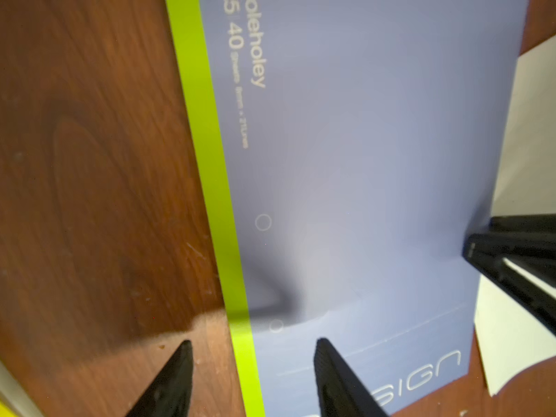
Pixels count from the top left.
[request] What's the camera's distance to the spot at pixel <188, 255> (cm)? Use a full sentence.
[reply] The z-distance from the camera to the spot at pixel <188, 255> is 9.4 cm.
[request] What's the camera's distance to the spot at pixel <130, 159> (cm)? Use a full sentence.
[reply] The z-distance from the camera to the spot at pixel <130, 159> is 8.0 cm.
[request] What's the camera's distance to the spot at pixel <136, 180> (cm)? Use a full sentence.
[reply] The z-distance from the camera to the spot at pixel <136, 180> is 8.2 cm.
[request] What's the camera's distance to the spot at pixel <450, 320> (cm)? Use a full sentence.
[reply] The z-distance from the camera to the spot at pixel <450, 320> is 15.4 cm.
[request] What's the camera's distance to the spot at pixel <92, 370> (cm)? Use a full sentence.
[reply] The z-distance from the camera to the spot at pixel <92, 370> is 9.2 cm.
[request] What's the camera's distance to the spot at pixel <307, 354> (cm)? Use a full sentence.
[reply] The z-distance from the camera to the spot at pixel <307, 354> is 12.6 cm.
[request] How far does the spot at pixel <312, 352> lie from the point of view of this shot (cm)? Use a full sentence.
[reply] As far as I can tell, the spot at pixel <312, 352> is 12.6 cm from the camera.
